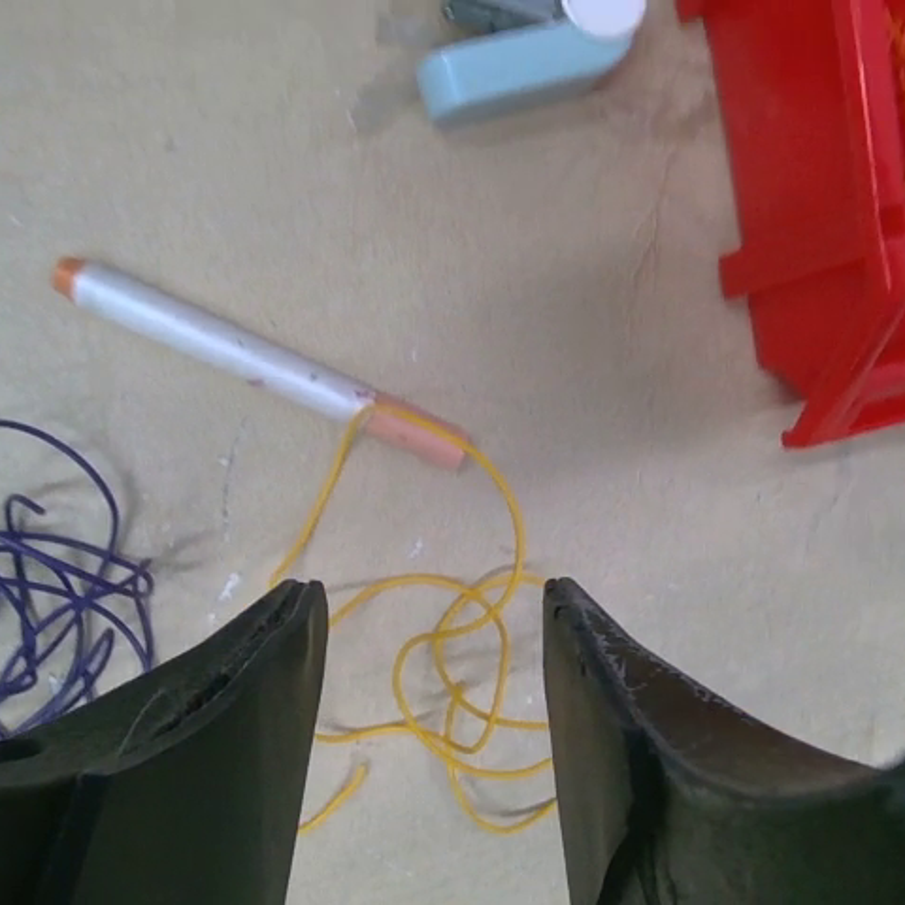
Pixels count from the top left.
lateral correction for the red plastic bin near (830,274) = 10 cm to the right
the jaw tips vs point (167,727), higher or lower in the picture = higher
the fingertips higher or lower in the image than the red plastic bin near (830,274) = lower
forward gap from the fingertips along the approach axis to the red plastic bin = 10 cm
